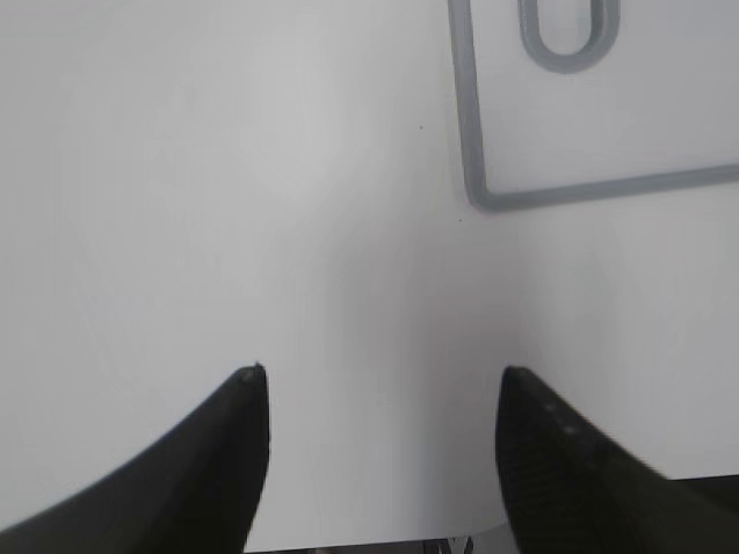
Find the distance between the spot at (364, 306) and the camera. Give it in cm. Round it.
roughly 27 cm
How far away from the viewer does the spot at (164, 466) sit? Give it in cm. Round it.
roughly 8 cm
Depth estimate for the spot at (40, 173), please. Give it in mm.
roughly 257 mm
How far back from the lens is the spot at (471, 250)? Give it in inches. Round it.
roughly 10 in
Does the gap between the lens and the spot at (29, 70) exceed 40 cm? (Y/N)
N
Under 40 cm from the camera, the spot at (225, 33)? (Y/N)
Y
